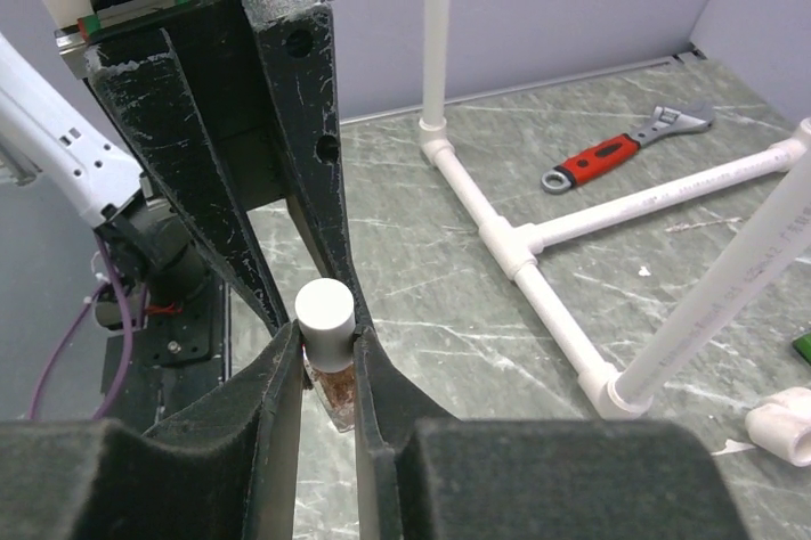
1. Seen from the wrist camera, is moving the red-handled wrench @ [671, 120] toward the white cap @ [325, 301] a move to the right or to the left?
left
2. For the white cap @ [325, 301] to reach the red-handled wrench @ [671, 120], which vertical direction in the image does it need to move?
up
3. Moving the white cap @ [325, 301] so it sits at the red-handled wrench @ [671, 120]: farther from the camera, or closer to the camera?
farther
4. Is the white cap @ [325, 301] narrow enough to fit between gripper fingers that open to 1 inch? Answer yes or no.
yes
